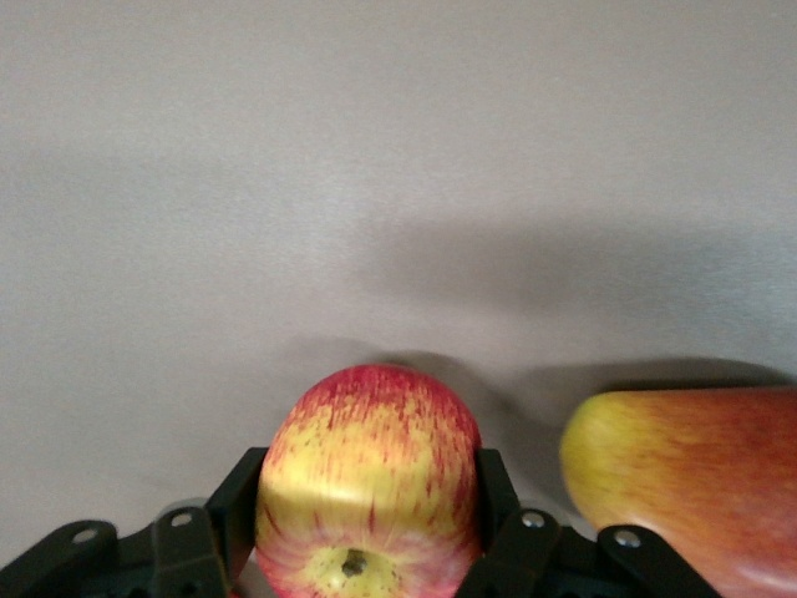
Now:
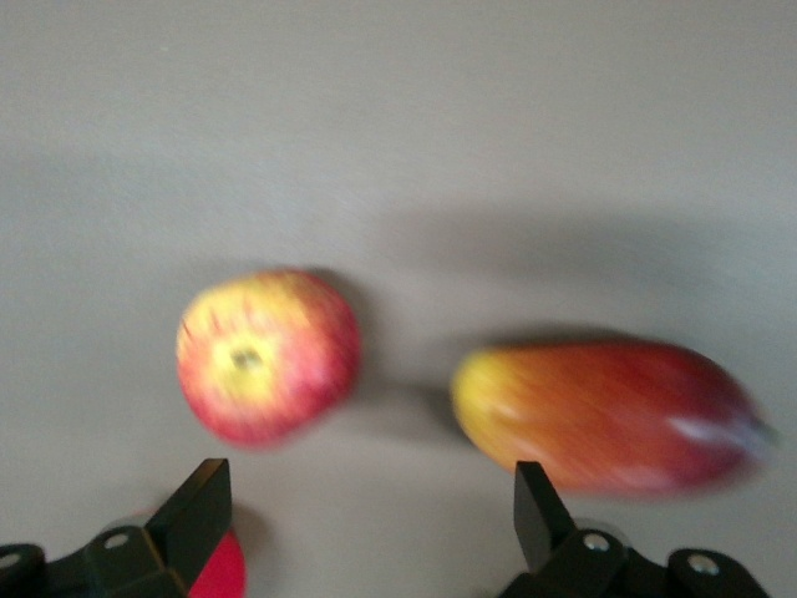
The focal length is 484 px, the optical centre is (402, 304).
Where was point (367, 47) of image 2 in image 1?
out of view
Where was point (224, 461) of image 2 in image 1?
on the gripper
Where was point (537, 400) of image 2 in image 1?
[690, 465]
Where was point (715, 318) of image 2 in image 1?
out of view
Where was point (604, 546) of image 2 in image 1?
on the gripper
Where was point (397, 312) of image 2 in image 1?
[479, 334]
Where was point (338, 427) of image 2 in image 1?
hidden
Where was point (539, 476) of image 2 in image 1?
on the gripper
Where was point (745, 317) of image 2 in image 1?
out of view
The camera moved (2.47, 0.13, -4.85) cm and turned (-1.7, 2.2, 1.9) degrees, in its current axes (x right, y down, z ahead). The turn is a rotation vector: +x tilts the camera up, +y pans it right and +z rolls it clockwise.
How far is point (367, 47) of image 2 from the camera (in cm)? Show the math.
In image 1: out of view, so can't triangulate
Depth ≈ 21.6 cm
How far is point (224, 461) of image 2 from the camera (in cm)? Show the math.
In image 1: it moves with the camera, so can't triangulate
Depth ≈ 14.8 cm
